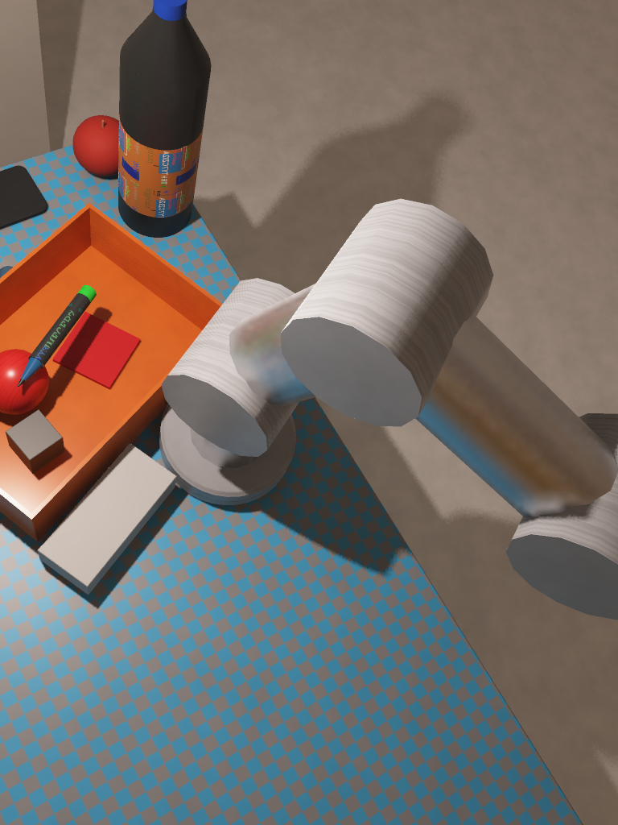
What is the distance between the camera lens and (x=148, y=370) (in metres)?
0.977

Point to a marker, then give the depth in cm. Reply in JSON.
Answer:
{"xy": [58, 332], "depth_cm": 89.5}

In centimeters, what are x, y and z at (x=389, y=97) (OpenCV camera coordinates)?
(18.7, -72.6, 204.7)

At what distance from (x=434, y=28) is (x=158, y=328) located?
59.90 inches

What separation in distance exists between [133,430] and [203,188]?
1.042m

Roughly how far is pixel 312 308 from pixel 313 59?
1646 mm

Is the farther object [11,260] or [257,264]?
[257,264]

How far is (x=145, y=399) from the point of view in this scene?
88.4 cm

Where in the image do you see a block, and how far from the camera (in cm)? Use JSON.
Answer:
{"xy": [107, 518], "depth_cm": 86.8}

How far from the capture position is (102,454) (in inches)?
34.44

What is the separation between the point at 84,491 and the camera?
0.904 m

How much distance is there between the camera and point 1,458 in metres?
0.904

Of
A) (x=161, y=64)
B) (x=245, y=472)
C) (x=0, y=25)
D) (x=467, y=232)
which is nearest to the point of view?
(x=467, y=232)

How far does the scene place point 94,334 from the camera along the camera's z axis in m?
0.976

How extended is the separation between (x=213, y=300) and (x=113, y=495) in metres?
0.231

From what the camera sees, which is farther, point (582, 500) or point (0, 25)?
point (0, 25)

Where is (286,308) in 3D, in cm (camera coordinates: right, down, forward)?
(-1.7, -8.0, 67.7)

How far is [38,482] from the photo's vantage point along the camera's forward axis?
2.957ft

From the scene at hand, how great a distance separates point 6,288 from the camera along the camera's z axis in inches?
36.35
